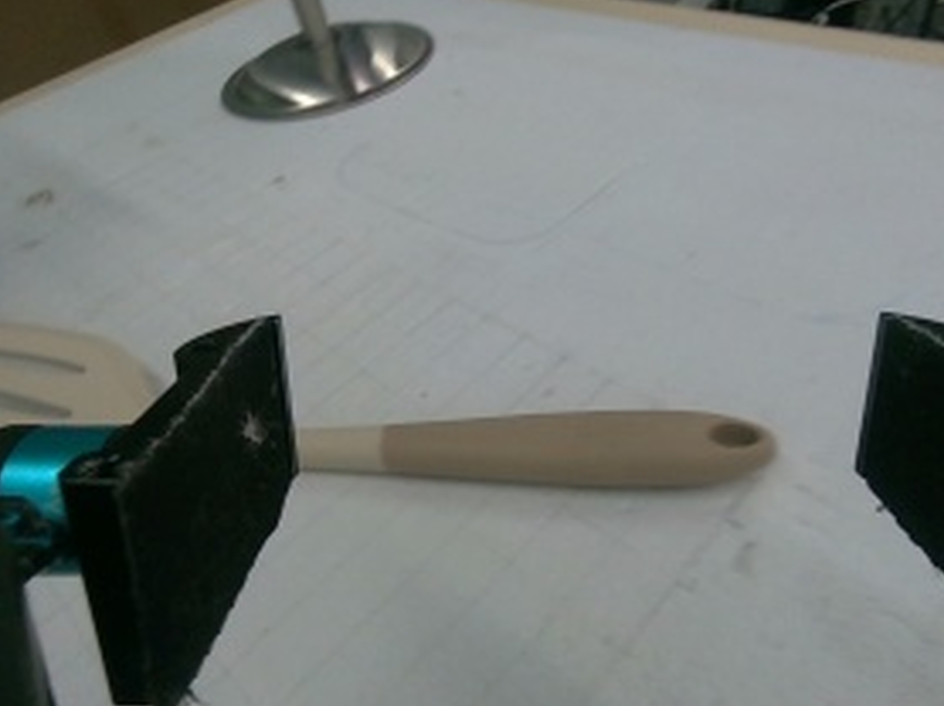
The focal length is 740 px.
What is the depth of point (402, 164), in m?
0.387
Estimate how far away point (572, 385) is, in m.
0.251
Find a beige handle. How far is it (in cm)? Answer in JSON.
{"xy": [592, 449], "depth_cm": 21.2}
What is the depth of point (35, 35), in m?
1.735
